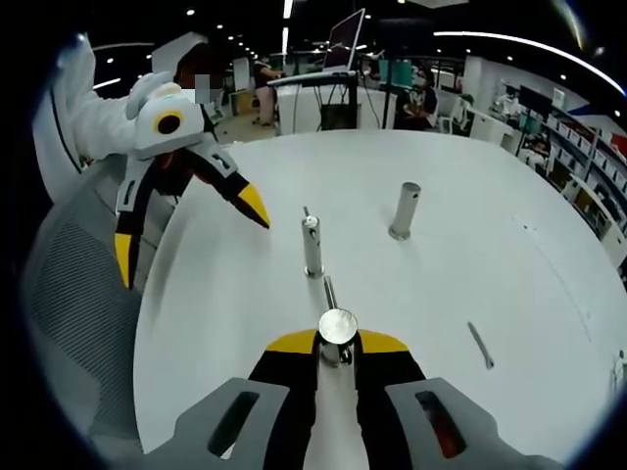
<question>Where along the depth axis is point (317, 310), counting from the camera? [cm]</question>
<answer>16.9 cm</answer>
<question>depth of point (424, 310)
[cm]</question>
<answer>16.4 cm</answer>
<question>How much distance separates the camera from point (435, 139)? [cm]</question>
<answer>53.1 cm</answer>
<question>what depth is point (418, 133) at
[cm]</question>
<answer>56.0 cm</answer>
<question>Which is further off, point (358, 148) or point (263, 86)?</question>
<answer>Point (263, 86)</answer>
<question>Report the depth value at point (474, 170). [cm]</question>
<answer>38.5 cm</answer>
